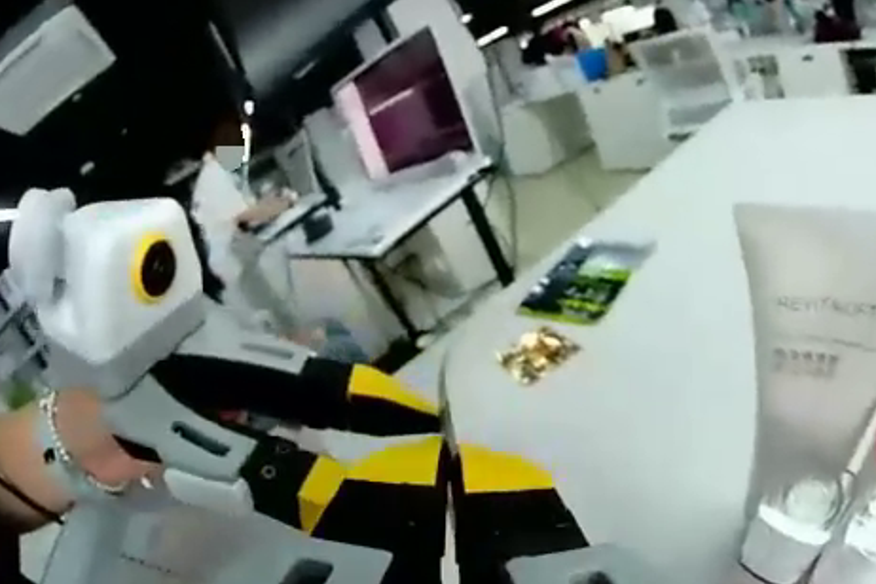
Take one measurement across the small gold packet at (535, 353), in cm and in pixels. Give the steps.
Actual span ~ 6.4 cm
Edge pixels: (510, 373), (562, 334)
Apparent span = sqrt((562 - 510)**2 + (373 - 334)**2) = 65 px
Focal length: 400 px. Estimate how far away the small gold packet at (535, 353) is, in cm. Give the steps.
Depth = focal length * actual span / apparent span = 400 * 6.4 / 65 = 39.4 cm
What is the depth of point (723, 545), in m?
0.139
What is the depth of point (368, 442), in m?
0.361
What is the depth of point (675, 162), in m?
0.649
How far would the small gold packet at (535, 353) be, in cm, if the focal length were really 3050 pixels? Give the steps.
Depth = focal length * actual span / apparent span = 3050 * 6.4 / 65 = 300.3 cm
